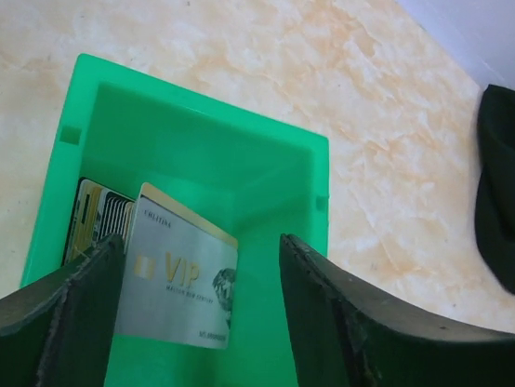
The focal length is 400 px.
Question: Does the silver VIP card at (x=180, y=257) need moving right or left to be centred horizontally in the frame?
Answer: Right

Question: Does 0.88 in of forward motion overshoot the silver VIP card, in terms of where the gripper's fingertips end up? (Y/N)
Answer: Y

